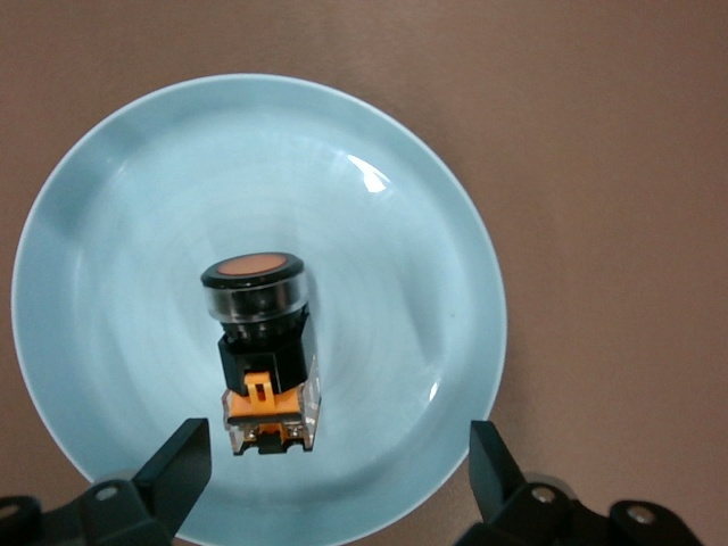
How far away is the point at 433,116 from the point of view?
170 mm

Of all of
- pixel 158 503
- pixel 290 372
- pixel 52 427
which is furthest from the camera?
pixel 52 427

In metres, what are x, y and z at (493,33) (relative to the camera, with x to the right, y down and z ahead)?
(0.047, -0.092, 0.165)

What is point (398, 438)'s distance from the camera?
18.3cm

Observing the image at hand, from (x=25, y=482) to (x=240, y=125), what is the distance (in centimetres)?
18.7

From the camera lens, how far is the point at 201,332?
0.593 feet

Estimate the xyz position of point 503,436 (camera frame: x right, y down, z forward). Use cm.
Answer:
(5.9, 6.9, 19.2)

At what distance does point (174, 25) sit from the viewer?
16.6 cm

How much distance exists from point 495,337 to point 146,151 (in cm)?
14.9

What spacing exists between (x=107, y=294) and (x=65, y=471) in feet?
0.29

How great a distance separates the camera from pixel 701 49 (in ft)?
0.54

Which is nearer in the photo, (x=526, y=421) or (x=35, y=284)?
(x=35, y=284)

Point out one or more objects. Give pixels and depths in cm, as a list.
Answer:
- orange switch (258, 340): 14.7 cm
- pale blue plate (137, 228): 17.4 cm

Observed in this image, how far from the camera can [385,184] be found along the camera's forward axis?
0.551 feet

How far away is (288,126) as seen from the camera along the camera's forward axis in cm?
16.4

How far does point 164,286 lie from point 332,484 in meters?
0.11

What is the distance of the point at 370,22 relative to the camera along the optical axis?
165mm

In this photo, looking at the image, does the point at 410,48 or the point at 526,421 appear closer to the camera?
the point at 410,48
